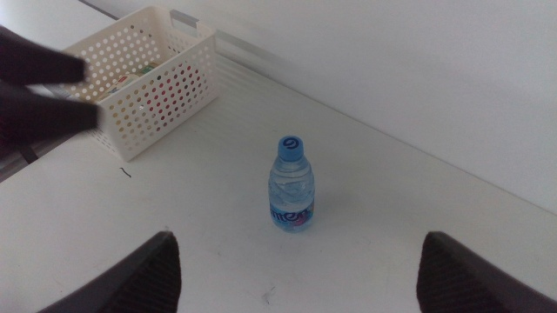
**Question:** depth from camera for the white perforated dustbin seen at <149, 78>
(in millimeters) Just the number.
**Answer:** 619

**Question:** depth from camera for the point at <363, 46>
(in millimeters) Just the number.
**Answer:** 632

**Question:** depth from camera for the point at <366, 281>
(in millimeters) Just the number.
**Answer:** 530

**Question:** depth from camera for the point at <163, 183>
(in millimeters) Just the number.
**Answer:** 653

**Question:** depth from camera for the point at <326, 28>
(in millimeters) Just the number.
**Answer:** 658

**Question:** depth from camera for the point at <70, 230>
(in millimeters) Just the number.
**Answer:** 594

